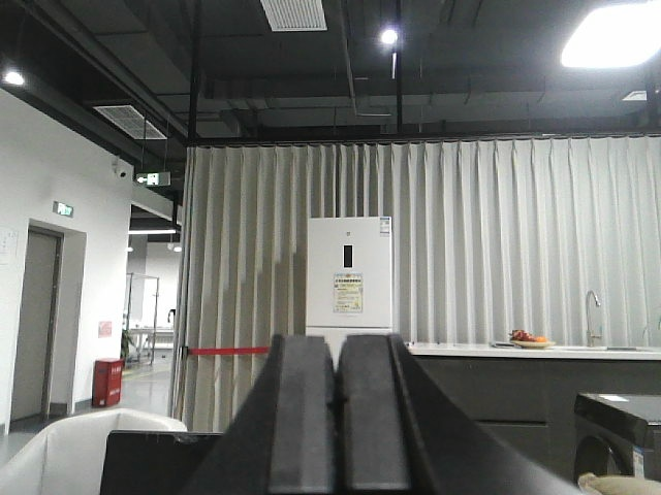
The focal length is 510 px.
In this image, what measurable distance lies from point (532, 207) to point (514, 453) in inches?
170.97

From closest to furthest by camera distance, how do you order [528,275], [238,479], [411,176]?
[238,479] → [528,275] → [411,176]

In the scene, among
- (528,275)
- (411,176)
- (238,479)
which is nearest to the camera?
(238,479)

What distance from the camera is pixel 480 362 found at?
133.83 inches

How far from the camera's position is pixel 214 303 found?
14.230ft

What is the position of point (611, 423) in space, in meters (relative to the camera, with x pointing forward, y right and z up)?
(1.881, 1.043, -0.690)

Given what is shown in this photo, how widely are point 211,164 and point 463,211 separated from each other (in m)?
2.226

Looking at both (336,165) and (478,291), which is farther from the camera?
(336,165)

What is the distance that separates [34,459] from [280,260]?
3159mm

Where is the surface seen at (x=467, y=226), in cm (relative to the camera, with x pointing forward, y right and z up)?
(413.9, 113.7, 7.5)

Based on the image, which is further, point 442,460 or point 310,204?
point 310,204

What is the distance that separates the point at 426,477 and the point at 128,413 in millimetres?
1420

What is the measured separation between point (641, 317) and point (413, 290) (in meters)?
1.678

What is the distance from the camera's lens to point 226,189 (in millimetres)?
4484

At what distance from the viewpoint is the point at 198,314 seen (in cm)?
430.8

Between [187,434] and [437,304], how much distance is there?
133.34 inches

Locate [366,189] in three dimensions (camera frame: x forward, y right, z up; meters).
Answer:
(4.331, 0.330, 0.396)

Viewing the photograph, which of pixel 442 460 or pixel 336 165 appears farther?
pixel 336 165

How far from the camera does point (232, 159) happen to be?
4537mm

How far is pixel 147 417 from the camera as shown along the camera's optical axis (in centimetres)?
132.3

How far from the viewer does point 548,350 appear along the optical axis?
3405 millimetres

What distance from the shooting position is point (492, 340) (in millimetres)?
3966

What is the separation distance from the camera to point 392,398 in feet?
0.308
